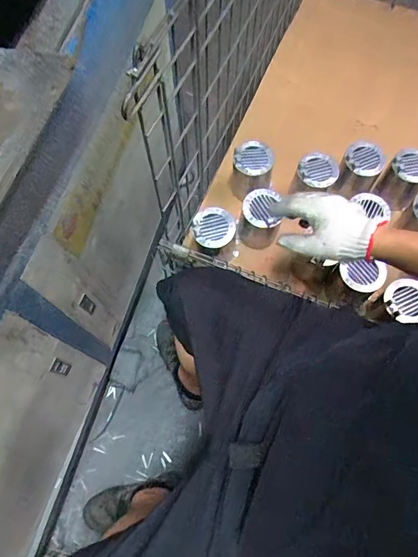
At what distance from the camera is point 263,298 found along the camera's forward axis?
2.317 feet

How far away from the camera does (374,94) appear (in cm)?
91.0

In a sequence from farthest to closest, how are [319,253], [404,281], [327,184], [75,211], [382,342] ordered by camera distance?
[327,184]
[404,281]
[75,211]
[319,253]
[382,342]

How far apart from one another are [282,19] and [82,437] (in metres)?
1.20

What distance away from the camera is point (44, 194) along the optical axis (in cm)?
56.9

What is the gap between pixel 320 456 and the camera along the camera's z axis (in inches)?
14.78

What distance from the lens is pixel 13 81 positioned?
49.8 cm

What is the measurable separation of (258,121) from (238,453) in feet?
2.98

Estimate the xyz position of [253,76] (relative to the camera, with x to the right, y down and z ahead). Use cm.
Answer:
(11.0, -49.7, 98.9)

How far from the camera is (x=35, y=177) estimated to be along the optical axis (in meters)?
0.53

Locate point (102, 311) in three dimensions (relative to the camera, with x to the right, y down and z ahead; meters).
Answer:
(-0.255, 0.080, 0.960)

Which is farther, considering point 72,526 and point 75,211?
point 72,526

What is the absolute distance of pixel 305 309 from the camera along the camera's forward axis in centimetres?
63.8

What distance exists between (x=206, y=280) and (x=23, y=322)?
0.30 metres

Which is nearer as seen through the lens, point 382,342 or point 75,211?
point 382,342

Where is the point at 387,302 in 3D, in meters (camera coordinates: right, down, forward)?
(0.327, 0.044, 0.736)

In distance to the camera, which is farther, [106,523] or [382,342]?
[106,523]

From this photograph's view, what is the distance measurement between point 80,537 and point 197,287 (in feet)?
2.64

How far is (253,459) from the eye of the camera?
1.442 feet

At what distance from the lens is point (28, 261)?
1.877 ft

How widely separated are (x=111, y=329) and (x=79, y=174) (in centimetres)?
48.4

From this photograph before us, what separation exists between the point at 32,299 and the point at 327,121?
0.79 meters

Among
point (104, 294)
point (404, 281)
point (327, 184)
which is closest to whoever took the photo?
point (404, 281)
